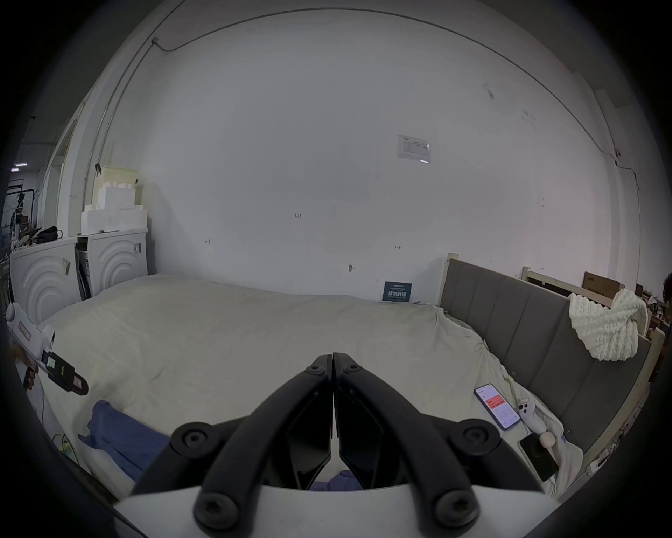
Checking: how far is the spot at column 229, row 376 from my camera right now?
16.8 in
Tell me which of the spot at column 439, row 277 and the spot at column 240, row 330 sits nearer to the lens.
the spot at column 240, row 330
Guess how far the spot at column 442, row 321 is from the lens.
32.4 in
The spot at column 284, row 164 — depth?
42.3 in
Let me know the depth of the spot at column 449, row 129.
38.5 in
